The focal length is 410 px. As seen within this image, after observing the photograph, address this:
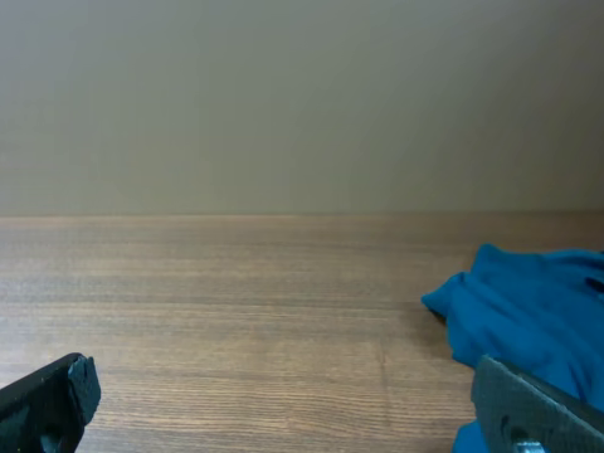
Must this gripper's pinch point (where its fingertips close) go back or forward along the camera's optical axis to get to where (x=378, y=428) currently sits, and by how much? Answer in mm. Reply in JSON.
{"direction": "forward", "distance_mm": 196}

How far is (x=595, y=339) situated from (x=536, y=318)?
42mm

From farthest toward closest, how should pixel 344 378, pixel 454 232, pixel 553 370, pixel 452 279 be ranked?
pixel 454 232 → pixel 452 279 → pixel 344 378 → pixel 553 370

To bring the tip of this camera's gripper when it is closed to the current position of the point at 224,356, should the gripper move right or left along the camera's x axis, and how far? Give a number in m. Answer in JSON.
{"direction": "left", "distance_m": 0.064}

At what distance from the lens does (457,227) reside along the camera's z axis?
1.898 feet

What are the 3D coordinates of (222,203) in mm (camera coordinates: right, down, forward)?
(-123, -36, 621)

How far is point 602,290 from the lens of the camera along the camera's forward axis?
15.88 inches

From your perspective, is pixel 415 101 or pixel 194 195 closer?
pixel 415 101

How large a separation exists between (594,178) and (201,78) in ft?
1.872

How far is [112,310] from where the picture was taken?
41.6 centimetres

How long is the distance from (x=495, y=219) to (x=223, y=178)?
39.9cm

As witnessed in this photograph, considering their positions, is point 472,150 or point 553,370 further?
point 472,150

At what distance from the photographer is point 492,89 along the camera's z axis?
54.1 centimetres

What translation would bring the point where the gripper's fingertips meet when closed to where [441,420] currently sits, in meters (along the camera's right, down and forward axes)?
(0.104, 0.105, 0.201)

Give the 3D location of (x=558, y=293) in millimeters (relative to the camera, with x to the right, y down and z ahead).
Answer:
(240, 63, 390)

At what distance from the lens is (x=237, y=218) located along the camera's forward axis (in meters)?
0.614

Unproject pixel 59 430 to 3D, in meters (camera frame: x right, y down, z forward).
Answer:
(-0.049, 0.041, 0.080)

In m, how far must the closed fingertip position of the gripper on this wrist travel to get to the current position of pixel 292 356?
0.272

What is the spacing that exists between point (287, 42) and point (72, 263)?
0.390m

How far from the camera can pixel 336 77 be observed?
0.534 meters

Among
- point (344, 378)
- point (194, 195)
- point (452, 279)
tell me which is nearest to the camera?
point (344, 378)

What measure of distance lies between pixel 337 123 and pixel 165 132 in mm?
242

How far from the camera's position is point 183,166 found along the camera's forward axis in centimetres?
59.3

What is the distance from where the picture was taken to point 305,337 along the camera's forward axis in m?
0.377

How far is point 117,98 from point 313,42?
10.86 inches

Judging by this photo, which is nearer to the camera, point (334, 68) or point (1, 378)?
point (1, 378)

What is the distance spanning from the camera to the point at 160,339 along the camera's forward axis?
0.376 metres
